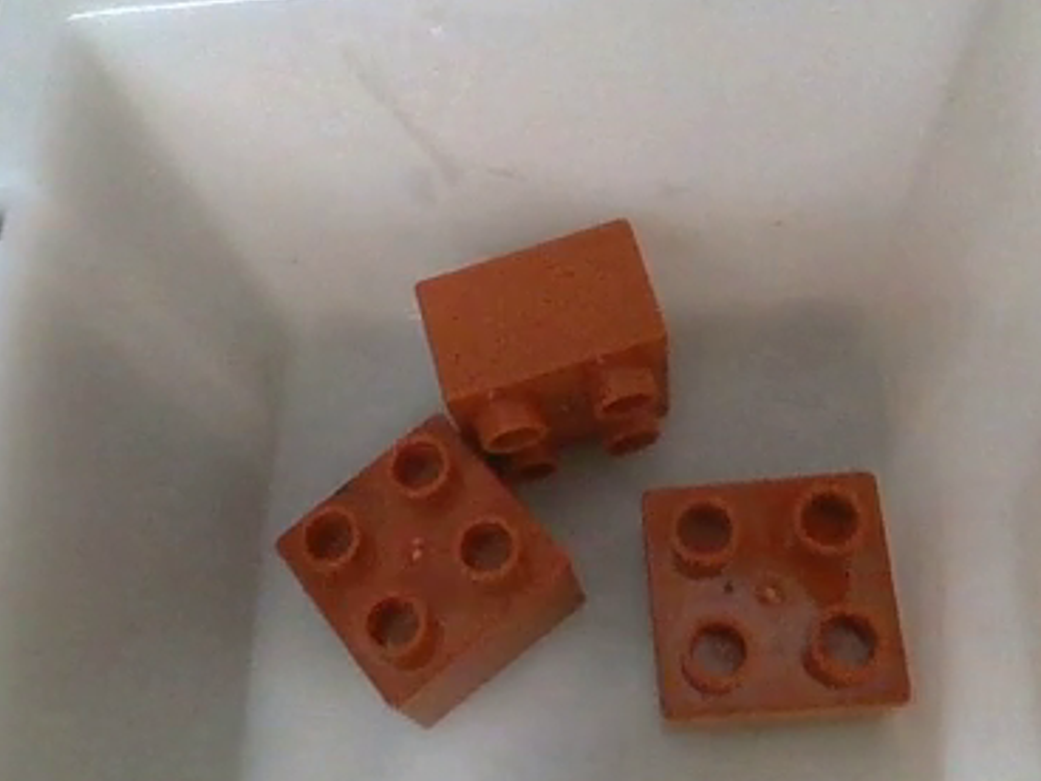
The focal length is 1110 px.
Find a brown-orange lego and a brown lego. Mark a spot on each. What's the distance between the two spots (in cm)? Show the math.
Brown-orange lego: pixel (422, 561), depth: about 15.5 cm
Brown lego: pixel (768, 575), depth: about 14.5 cm
Gap across the image: about 4.6 cm
Depth gap = 15.5 - 14.5 = 1.0 cm
Straight-line distance = sqrt(gap across the image^2 + depth gap^2) = sqrt(4.6^2 + 1.0^2) = 4.7 cm
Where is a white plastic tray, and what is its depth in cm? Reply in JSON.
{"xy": [855, 97], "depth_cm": 12.7}
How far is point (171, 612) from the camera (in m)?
0.15
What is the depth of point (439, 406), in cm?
18.4
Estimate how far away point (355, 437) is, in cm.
18.5
